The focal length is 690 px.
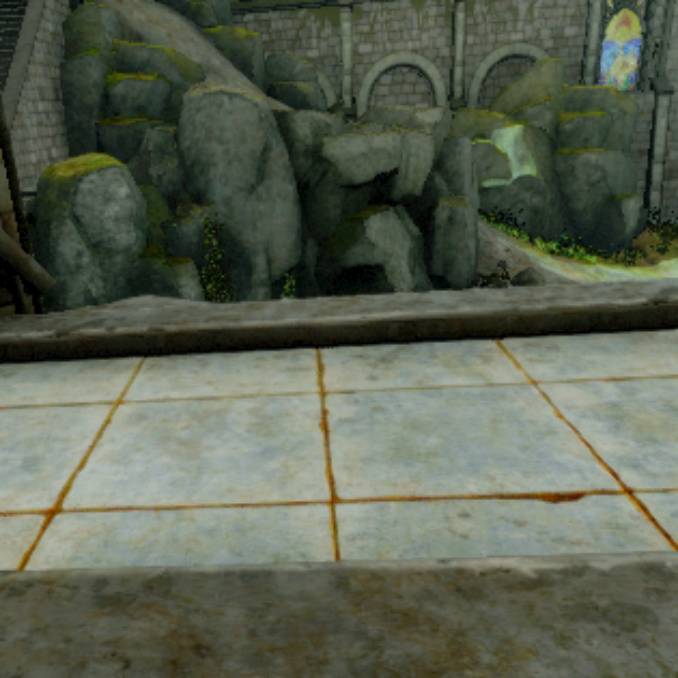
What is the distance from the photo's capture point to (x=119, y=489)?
3215 millimetres

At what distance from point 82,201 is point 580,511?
15.5m

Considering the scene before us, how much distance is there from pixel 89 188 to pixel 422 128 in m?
10.8

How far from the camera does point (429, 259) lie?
2319 cm

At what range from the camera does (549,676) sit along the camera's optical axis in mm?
1824

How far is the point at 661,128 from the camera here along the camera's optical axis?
33591 millimetres

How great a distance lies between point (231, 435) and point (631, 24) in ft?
125

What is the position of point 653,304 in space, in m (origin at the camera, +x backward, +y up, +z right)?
(-5.16, 0.21, 2.15)

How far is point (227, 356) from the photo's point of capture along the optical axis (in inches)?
199

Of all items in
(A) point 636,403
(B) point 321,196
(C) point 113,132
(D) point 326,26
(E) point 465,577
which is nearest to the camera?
(E) point 465,577

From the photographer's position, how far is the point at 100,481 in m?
3.30

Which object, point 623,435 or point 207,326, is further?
point 207,326

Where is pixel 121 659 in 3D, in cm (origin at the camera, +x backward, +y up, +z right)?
(-185, -93, -63)

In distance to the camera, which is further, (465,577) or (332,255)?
(332,255)

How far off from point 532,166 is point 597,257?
4580 millimetres

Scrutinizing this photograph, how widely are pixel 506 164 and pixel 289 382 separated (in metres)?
27.0

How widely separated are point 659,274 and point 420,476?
93.8 feet

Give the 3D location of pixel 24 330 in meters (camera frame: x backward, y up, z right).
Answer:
(-5.05, 0.06, -2.42)

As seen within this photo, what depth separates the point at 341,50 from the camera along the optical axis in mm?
31978

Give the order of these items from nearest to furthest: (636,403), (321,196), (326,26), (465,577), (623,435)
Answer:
(465,577) < (623,435) < (636,403) < (321,196) < (326,26)

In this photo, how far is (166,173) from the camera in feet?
62.5

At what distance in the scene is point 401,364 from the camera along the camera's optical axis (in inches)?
188

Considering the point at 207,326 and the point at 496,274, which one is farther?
the point at 496,274
